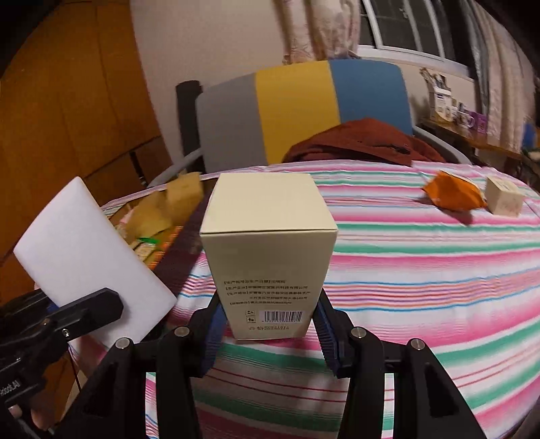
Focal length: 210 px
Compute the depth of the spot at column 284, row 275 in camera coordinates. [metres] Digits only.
0.084
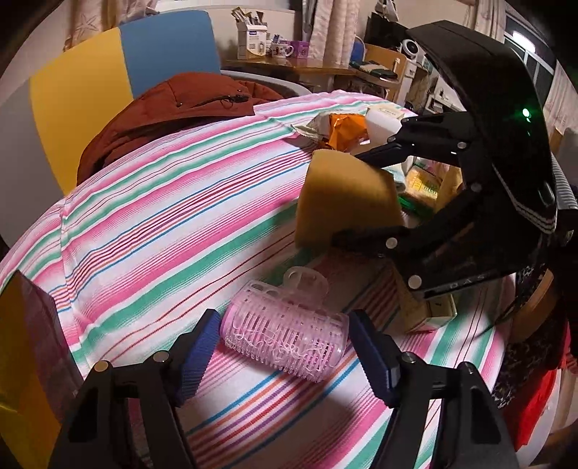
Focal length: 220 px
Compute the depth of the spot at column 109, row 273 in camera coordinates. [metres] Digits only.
0.144
